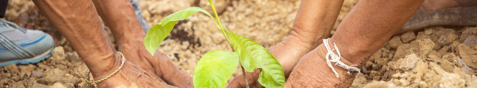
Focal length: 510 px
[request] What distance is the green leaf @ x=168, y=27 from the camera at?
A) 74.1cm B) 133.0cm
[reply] A) 74.1cm
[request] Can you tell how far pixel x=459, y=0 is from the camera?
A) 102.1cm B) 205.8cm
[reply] A) 102.1cm
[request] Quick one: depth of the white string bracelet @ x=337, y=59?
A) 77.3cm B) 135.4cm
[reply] A) 77.3cm
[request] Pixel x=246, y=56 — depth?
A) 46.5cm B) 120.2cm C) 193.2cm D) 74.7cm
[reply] D) 74.7cm
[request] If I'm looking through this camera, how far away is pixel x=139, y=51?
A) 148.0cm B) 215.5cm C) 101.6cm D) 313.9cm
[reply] C) 101.6cm
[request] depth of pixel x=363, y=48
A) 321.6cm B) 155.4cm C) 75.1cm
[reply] C) 75.1cm
